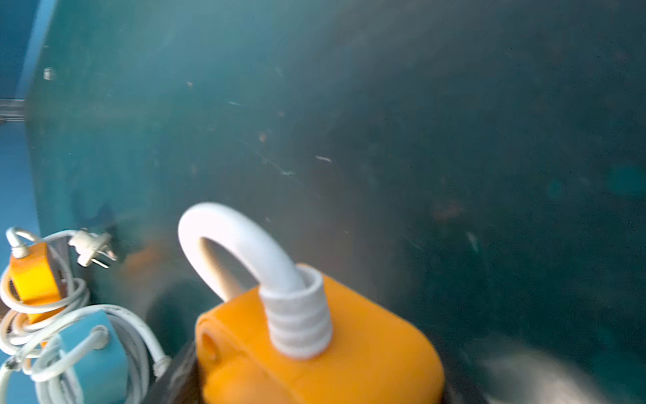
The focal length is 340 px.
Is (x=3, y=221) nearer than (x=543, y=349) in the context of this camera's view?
No

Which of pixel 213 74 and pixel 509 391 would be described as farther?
pixel 213 74

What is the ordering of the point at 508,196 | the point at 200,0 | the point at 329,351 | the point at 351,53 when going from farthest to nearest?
the point at 200,0, the point at 351,53, the point at 508,196, the point at 329,351

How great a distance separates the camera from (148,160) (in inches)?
10.16

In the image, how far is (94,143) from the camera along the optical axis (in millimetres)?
349

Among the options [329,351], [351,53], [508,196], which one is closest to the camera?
[329,351]

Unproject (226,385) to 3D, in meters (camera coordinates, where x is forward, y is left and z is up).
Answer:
(0.077, 0.021, -0.037)

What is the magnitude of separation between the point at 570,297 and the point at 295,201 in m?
0.102

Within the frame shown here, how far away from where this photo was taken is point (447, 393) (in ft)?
0.267

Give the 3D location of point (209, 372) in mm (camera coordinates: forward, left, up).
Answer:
(81, 27, -37)

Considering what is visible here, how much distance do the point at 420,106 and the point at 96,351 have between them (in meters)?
0.272

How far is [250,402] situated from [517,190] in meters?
0.086

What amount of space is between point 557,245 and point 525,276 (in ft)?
0.039

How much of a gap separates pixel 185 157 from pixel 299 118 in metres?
0.109

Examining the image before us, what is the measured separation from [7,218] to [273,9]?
0.782 m

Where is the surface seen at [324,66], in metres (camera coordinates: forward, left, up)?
(0.136, 0.000, 0.053)

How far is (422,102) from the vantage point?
0.112 meters

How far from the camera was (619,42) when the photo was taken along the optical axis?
81 mm

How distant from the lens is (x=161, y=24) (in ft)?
0.727

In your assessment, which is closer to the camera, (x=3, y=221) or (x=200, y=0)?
(x=200, y=0)

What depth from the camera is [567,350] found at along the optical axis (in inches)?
3.85

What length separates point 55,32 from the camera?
0.415m

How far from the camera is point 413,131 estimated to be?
11.6 centimetres
